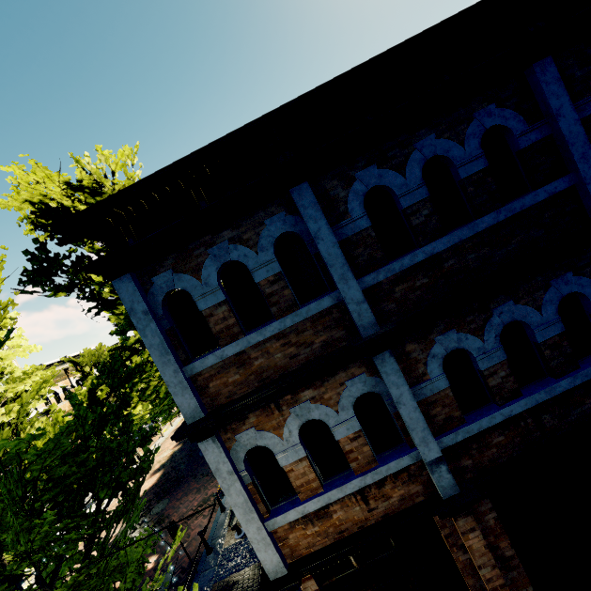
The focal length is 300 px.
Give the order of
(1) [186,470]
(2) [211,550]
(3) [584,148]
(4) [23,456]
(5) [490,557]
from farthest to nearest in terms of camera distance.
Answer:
(1) [186,470] > (2) [211,550] > (5) [490,557] > (3) [584,148] > (4) [23,456]

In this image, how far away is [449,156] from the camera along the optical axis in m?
4.52

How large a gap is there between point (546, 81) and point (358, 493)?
6808mm

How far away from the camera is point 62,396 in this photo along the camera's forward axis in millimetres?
25688

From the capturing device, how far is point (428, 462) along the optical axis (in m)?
4.64

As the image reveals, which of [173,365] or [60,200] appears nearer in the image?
[173,365]

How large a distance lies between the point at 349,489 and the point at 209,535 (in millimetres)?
10504

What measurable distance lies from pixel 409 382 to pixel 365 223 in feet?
8.50

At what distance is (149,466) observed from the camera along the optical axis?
222 inches

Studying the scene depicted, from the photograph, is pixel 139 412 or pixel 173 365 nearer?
pixel 173 365

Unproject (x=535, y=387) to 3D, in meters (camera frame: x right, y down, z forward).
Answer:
(3.80, 1.46, 4.77)

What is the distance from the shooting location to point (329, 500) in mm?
4771

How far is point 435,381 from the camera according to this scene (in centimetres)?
471

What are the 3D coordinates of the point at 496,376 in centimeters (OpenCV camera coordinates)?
(316, 127, 472)

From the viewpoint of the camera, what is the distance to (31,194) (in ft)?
34.5

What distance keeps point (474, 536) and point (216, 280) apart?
18.6 feet

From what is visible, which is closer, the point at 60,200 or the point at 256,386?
the point at 256,386

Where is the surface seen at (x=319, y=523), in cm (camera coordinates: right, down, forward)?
(40, 370, 488)

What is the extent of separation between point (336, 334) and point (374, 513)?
2.97m

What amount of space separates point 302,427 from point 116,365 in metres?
3.92

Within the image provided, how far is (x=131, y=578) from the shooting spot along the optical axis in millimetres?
5608

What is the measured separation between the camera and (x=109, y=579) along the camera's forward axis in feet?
18.4

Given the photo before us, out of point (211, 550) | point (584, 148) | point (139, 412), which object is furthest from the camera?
point (139, 412)
